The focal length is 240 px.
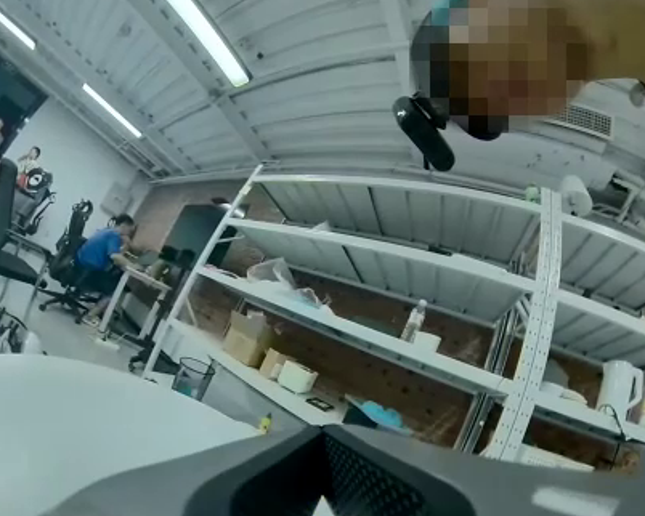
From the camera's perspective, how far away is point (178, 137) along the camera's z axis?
3.385 metres

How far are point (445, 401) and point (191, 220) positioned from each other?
8.838 ft

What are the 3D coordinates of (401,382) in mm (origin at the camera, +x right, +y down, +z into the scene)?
(503, 755, 1332)

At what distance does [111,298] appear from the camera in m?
1.963

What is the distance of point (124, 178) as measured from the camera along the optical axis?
4.027m

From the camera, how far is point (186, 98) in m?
2.589

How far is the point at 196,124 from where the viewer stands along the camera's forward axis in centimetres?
300.4

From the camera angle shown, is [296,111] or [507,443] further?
[296,111]

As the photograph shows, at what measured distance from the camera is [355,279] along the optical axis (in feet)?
5.614

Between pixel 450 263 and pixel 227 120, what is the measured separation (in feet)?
8.845

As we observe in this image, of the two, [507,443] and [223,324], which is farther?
[223,324]

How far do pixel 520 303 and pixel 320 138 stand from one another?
7.897ft

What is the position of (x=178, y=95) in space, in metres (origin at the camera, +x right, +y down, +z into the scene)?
(-1.750, -2.127, 2.571)

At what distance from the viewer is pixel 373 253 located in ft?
4.192

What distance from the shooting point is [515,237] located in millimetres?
1176

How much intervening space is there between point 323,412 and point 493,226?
51.45 inches

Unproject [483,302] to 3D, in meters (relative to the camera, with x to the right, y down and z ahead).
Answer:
(0.863, 0.209, 1.149)

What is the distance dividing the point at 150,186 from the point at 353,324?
5.488 m

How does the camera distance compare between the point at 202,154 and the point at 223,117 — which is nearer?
the point at 223,117

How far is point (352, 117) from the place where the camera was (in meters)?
2.196

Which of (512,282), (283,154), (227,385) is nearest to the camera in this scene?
(512,282)

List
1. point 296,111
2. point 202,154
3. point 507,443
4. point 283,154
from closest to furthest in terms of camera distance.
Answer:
1. point 507,443
2. point 296,111
3. point 283,154
4. point 202,154

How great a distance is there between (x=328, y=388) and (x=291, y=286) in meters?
0.749
